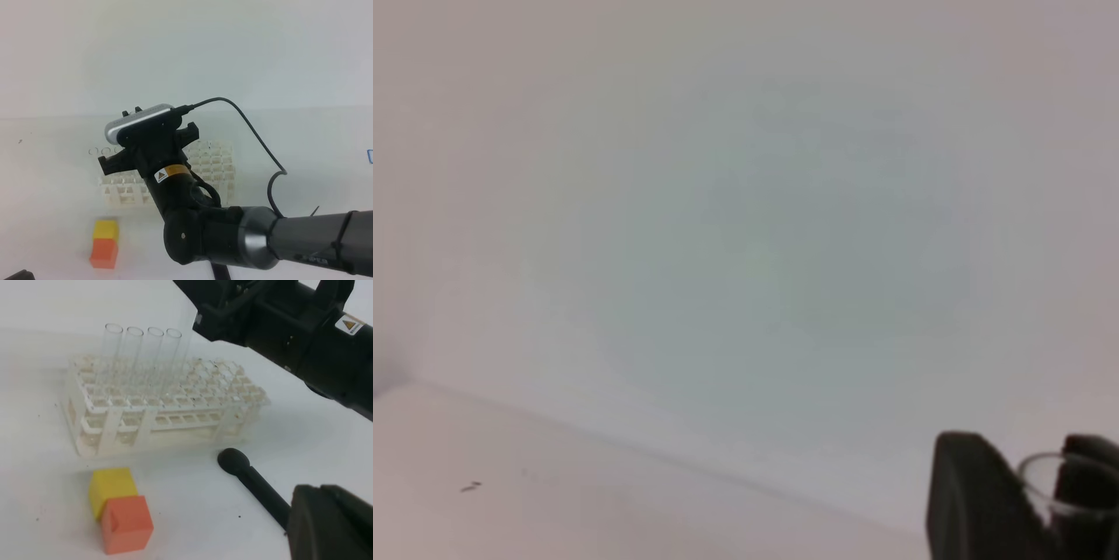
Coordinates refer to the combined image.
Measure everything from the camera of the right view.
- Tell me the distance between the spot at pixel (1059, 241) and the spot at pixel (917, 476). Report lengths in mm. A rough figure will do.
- 159 millimeters
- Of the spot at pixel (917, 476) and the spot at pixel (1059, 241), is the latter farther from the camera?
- no
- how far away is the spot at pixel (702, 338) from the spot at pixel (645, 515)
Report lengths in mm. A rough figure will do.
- 114 millimeters
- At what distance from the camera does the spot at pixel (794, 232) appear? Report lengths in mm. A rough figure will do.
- 381 millimeters
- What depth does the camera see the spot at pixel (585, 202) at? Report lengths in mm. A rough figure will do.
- 417 millimeters
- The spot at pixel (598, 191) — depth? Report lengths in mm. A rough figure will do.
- 411 millimeters
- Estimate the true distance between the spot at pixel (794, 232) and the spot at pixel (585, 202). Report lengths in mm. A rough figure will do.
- 127 millimeters
